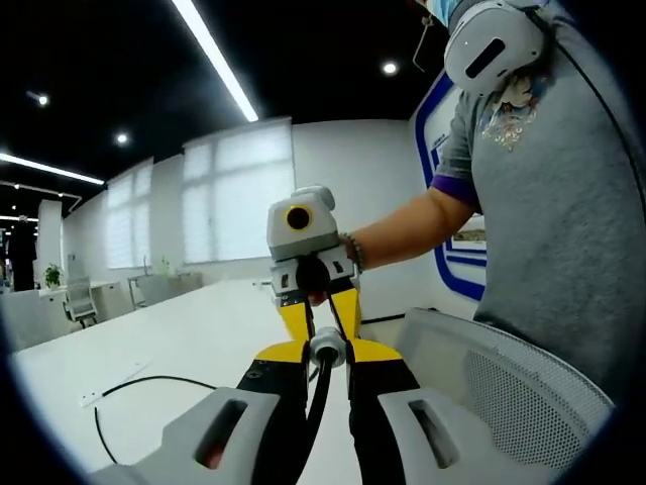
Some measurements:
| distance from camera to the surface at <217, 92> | 202.9 cm |
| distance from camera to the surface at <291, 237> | 22.4 cm |
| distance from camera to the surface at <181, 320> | 75.6 cm |
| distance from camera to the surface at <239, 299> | 117.0 cm |
